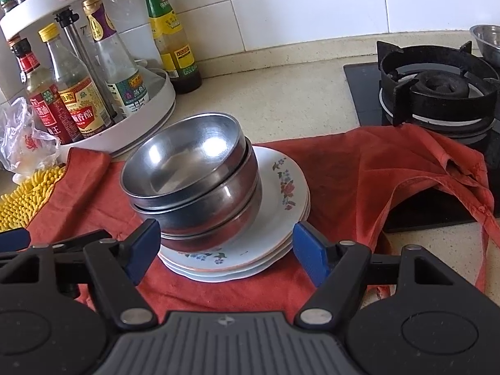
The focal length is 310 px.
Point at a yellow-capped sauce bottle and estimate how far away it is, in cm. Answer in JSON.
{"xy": [172, 43], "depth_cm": 59.8}
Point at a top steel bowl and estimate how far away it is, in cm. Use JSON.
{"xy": [190, 157], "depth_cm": 28.0}
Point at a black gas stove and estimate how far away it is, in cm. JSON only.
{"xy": [479, 100], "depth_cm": 28.3}
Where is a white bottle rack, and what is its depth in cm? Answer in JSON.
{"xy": [131, 131], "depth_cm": 51.8}
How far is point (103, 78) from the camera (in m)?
0.497
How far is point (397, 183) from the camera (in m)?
0.266
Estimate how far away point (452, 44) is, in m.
0.510
